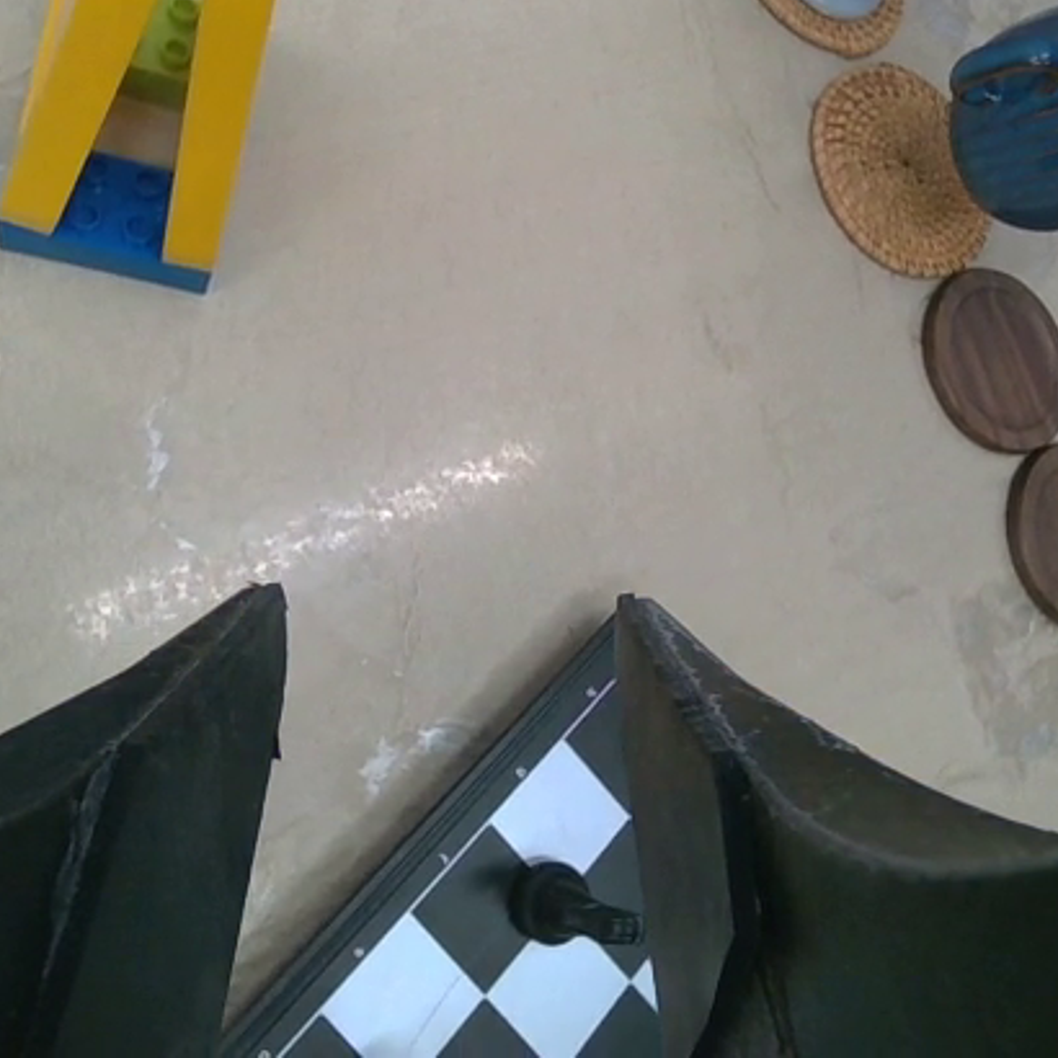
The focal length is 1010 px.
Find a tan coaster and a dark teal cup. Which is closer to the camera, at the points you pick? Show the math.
Tan coaster: at (881, 148), depth: about 46.8 cm
Dark teal cup: at (1041, 166), depth: about 38.2 cm
Depths: 38.2 < 46.8
Closer to the camera: dark teal cup
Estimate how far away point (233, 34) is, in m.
0.237
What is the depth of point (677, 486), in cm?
39.1
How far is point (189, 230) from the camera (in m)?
0.297
